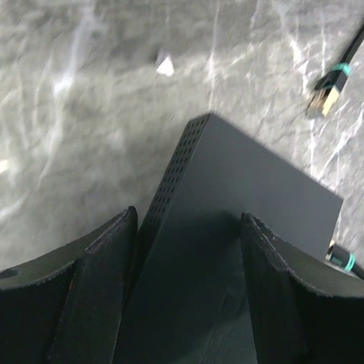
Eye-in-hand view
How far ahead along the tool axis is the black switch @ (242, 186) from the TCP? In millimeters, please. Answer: approx. 14 mm
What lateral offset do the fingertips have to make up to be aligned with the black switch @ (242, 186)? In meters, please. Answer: 0.026 m right
